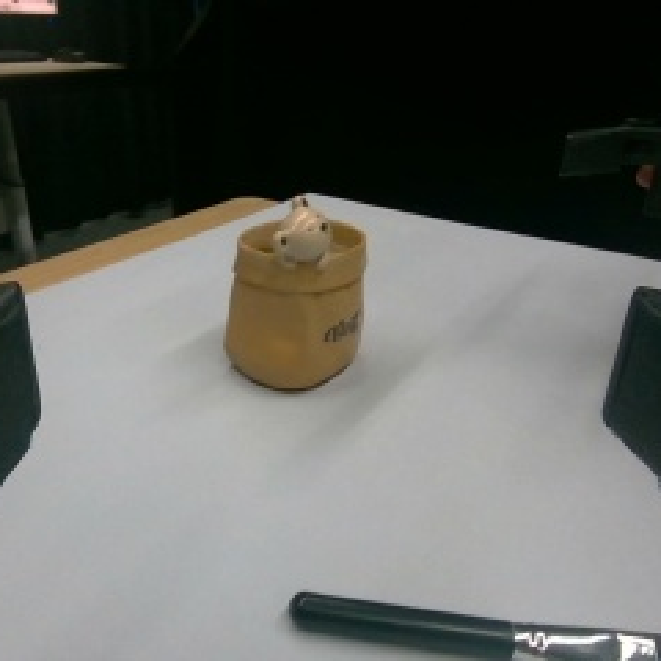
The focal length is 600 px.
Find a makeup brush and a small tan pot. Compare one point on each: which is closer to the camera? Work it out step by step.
Makeup brush: at (425, 634), depth ≈ 19.9 cm
Small tan pot: at (296, 304), depth ≈ 31.8 cm
Compare the depths: 19.9 < 31.8
Closer: makeup brush
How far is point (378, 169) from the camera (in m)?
1.13
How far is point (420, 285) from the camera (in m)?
0.49
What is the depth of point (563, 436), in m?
0.31
